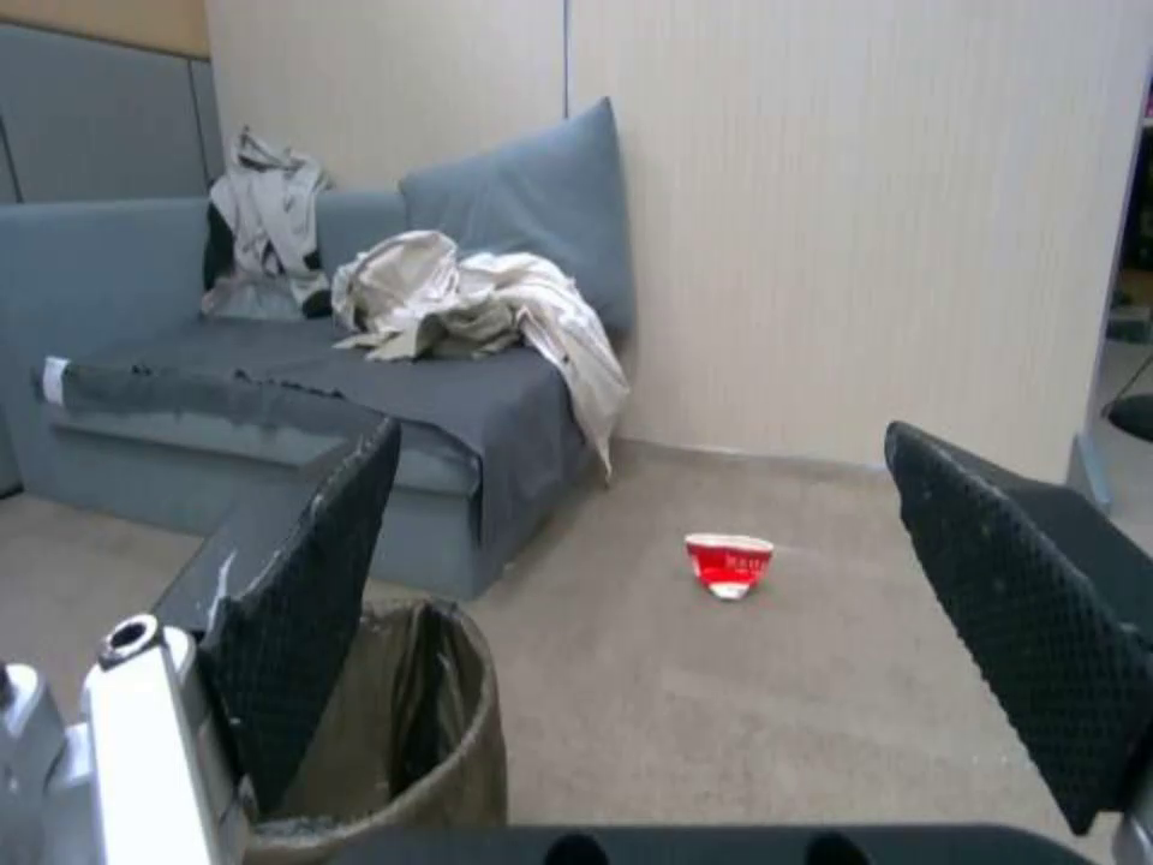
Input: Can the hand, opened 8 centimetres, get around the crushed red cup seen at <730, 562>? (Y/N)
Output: N
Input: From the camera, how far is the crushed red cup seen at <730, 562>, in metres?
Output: It's 1.093 metres away.
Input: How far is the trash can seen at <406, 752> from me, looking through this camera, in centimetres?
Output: Depth: 63.1 centimetres.
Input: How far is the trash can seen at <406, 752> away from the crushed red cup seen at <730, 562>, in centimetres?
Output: It's about 66.0 centimetres.
